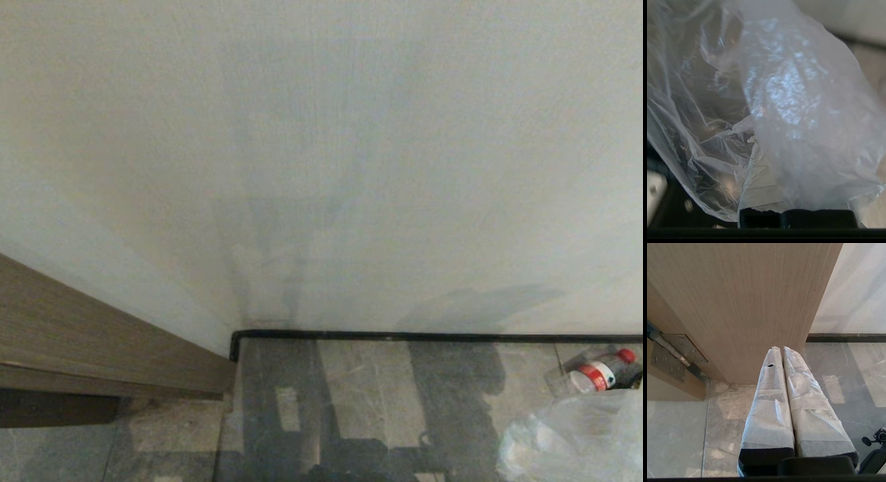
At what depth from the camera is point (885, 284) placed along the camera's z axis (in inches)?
18.65

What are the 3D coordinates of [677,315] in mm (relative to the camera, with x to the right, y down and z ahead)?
(-124, -65, 300)

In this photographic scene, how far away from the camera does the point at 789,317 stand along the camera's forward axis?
0.978 feet

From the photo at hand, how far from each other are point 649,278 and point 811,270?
169mm

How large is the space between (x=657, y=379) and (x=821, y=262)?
343 millimetres

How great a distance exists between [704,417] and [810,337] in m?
0.42

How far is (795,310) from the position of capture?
11.00 inches

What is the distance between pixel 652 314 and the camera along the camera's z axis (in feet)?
1.01

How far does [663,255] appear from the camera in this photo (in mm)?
197

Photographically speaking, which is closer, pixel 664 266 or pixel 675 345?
pixel 664 266

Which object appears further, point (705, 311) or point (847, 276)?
point (847, 276)

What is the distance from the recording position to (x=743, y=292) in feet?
0.81

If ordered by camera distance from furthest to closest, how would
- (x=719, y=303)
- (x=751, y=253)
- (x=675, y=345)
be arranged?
(x=675, y=345)
(x=719, y=303)
(x=751, y=253)

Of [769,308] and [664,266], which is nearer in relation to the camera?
[664,266]

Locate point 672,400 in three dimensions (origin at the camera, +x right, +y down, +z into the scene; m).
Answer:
(-0.279, 0.113, 0.636)

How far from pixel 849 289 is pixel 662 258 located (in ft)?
1.35

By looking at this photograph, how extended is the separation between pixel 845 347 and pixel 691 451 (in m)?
0.58

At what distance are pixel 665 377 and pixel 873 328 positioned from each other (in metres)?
0.60

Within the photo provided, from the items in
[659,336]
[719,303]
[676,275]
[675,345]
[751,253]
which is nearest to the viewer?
[751,253]

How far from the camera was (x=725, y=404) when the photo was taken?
66.9 centimetres

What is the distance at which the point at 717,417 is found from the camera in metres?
0.65

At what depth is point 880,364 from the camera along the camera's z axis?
720mm

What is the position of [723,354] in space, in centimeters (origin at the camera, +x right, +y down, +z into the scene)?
(-8.7, -1.6, 44.1)
